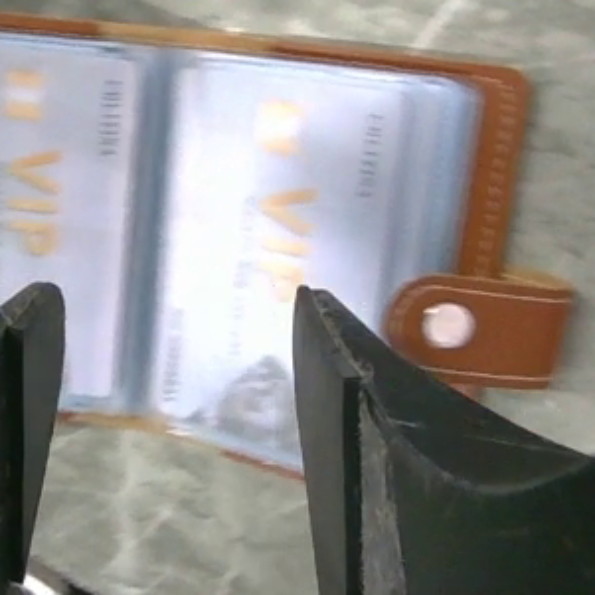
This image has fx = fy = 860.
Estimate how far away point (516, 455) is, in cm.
7.2
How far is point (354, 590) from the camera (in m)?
0.086
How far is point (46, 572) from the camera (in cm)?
25.3
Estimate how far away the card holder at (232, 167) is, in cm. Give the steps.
Physical span ≈ 9.9 cm
Edges: (189, 436), (227, 33)
Apparent span = √((227 - 189)² + (436 - 33)²) = 405 px
Distance = focal length · physical span / apparent span = 860 · 9.9 / 405 = 21.0 cm
